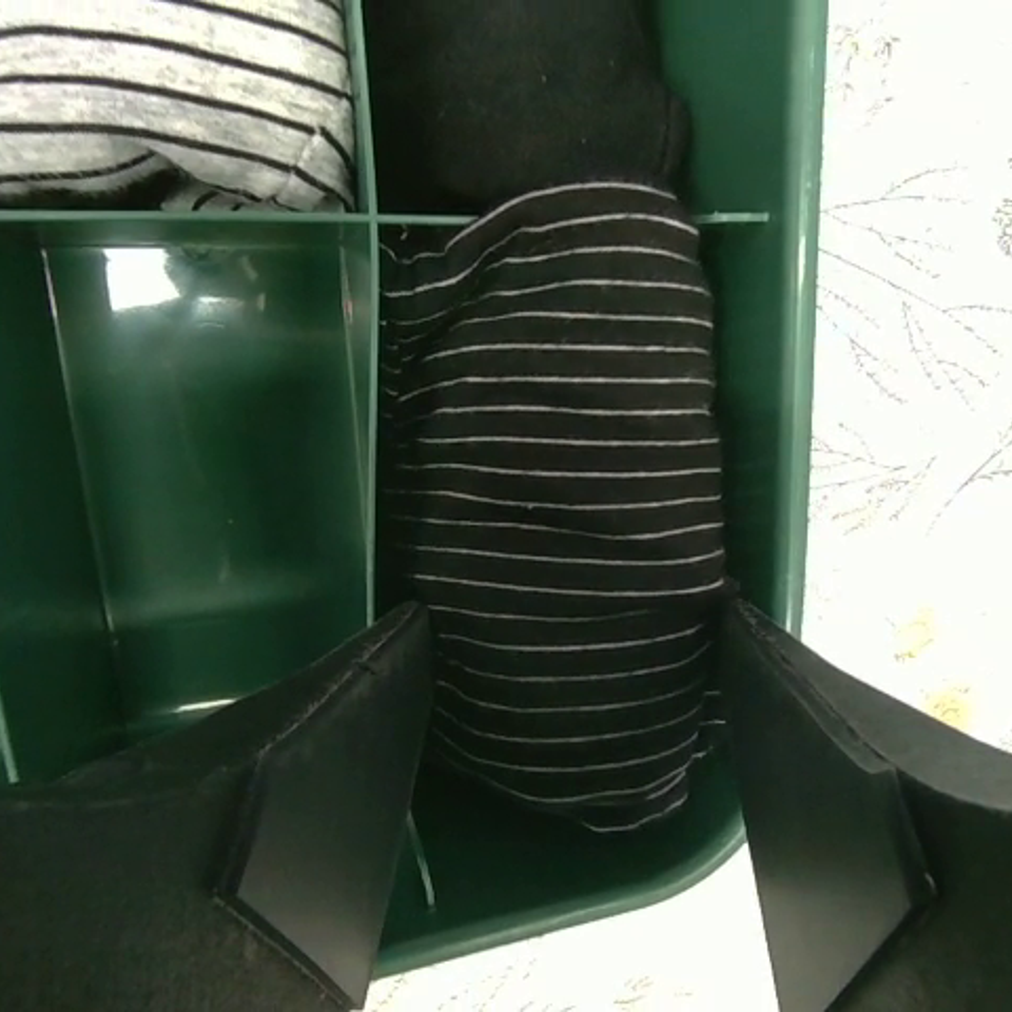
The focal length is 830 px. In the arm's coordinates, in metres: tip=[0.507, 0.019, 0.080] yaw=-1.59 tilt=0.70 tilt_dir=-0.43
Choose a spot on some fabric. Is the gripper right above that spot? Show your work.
Fabric: pixel (502, 100)
Spot straight below the gripper: (572, 621)
Error right in the picture ≈ -0.011 m
Error up in the picture ≈ 0.087 m
Picture right, in the arm's axes = (cos(yaw), sin(yaw)) = (cos(-1.59), sin(-1.59)) = (-0.019, -1.000)
Picture up, in the arm's axes = (-sin(yaw), cos(yaw)) = (1.000, -0.019)
Move = error right × picture right + error up × picture up = -0.011 × (-0.019, -1.000) + 0.087 × (1.000, -0.019) = (0.087, 0.009) m
Goal = tip + move = (0.507, 0.019) + (0.087, 0.009) = (0.594, 0.028) m
Length of the move = √(0.087² + 0.009²) = 0.087 m
Lined up (within 0.02 m)? 0.087 ≥ 0.02, so no
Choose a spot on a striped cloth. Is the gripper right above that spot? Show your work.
Striped cloth: pixel (549, 370)
Spot straight below the gripper: (572, 621)
Error right in the picture ≈ -0.006 m
Error up in the picture ≈ 0.046 m
Picture right, in the arm's axes = (cos(yaw), sin(yaw)) = (cos(-1.59), sin(-1.59)) = (-0.019, -1.000)
Picture up, in the arm's axes = (-sin(yaw), cos(yaw)) = (1.000, -0.019)
Move = error right × picture right + error up × picture up = -0.006 × (-0.019, -1.000) + 0.046 × (1.000, -0.019) = (0.046, 0.005) m
Goal = tip + move = (0.507, 0.019) + (0.046, 0.005) = (0.553, 0.024) m
Length of the move = √(0.046² + 0.005²) = 0.046 m
Lined up (within 0.02 m)? 0.046 ≥ 0.02, so no
